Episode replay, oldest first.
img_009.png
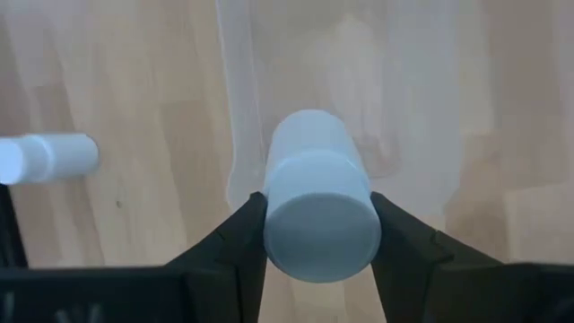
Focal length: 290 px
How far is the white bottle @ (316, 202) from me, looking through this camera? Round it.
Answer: 9 cm
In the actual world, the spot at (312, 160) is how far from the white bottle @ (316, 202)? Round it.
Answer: 2 cm
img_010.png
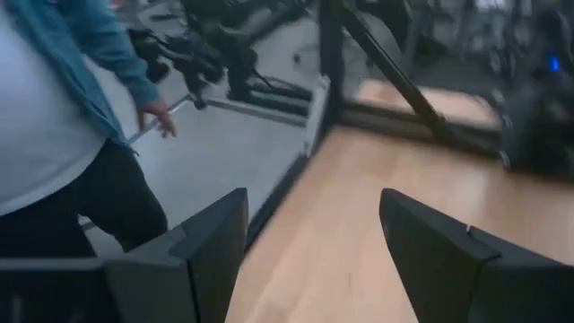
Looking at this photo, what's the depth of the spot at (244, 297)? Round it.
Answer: 38 cm
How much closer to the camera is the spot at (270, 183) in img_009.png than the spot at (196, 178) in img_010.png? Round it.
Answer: 45 cm
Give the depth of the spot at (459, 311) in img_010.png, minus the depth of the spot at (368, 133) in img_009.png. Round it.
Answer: -18 cm
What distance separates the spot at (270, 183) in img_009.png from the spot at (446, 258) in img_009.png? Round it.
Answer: 6 cm
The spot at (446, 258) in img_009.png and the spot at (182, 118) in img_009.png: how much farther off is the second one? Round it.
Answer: 21 cm
